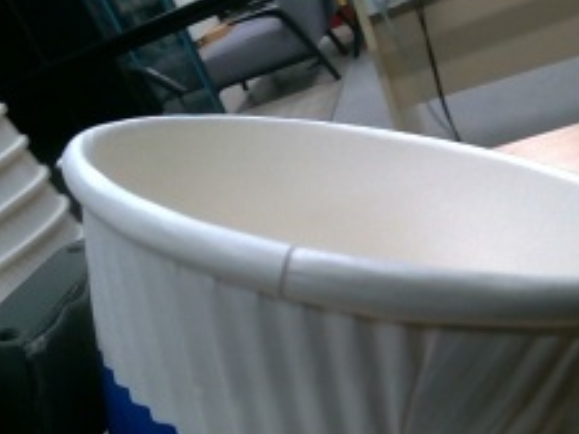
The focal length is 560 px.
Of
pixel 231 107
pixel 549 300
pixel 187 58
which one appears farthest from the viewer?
pixel 231 107

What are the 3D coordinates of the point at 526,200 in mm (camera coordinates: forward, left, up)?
(104, -44, 3)

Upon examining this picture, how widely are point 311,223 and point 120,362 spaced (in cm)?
7.4

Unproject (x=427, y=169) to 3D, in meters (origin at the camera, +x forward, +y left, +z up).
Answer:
(0.127, -0.031, 0.011)

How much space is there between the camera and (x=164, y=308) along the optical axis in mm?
56

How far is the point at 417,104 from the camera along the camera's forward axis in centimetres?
149.9

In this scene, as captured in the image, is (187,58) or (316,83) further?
(316,83)

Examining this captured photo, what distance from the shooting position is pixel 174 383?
5.8 cm

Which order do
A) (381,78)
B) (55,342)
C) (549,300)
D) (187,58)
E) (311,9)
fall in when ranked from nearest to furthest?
(549,300)
(55,342)
(381,78)
(187,58)
(311,9)

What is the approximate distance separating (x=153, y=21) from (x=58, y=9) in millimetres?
365

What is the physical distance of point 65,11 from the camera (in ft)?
4.431

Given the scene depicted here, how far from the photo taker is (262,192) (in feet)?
0.420

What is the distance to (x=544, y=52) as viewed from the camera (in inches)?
54.46

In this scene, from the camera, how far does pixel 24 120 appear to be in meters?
1.327

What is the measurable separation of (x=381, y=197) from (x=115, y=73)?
1.372 meters

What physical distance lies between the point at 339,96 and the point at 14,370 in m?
2.938

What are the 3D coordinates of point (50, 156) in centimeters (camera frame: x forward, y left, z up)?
(137.4, 58.2, 14.7)

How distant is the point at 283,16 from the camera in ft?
9.977

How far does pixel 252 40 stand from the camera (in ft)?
10.236

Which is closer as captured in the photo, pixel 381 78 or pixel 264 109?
pixel 381 78

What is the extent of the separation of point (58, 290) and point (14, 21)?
1.433m

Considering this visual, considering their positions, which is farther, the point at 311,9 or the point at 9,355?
the point at 311,9

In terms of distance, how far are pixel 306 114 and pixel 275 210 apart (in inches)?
110.35
